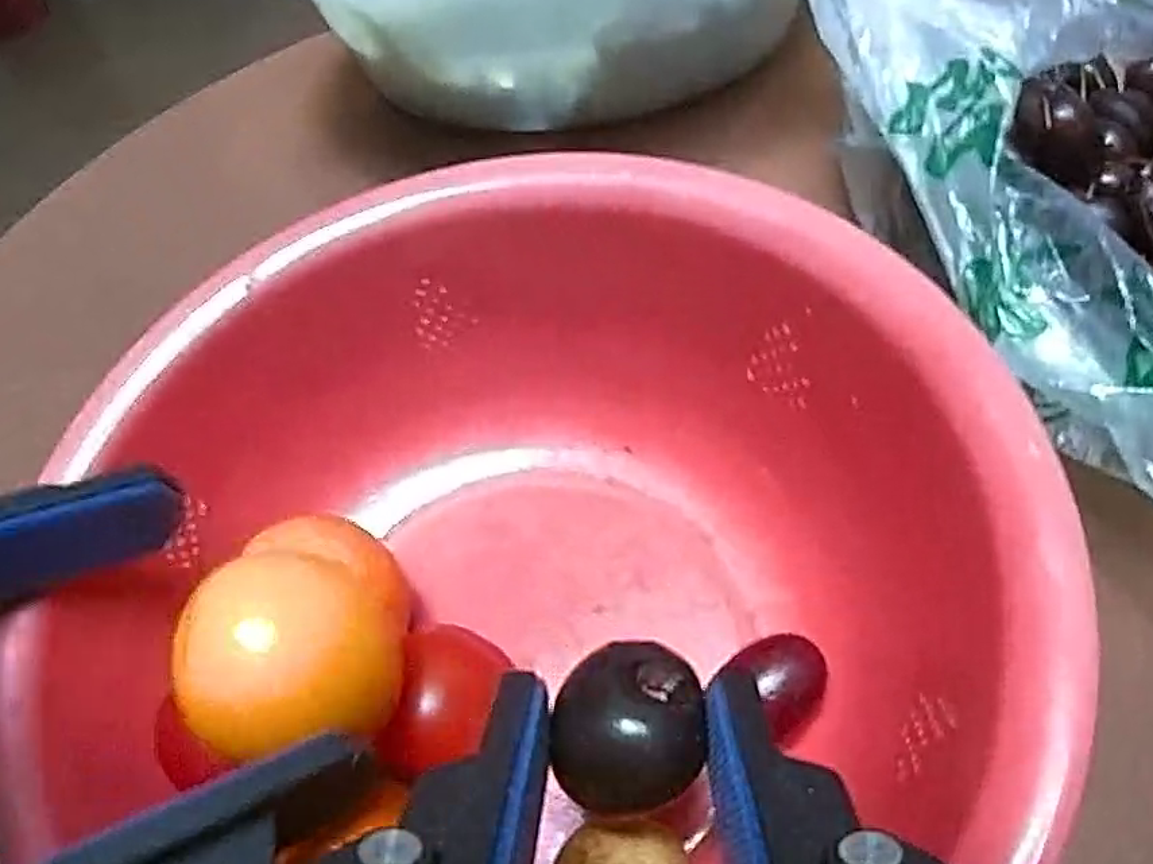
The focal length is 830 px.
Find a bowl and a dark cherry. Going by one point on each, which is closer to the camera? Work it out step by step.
Bowl: at (616, 396), depth ≈ 19.2 cm
Dark cherry: at (631, 736), depth ≈ 11.5 cm
Depths: 11.5 < 19.2
Closer: dark cherry
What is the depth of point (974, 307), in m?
0.16
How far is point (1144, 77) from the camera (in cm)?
23.5
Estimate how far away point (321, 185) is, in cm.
28.0
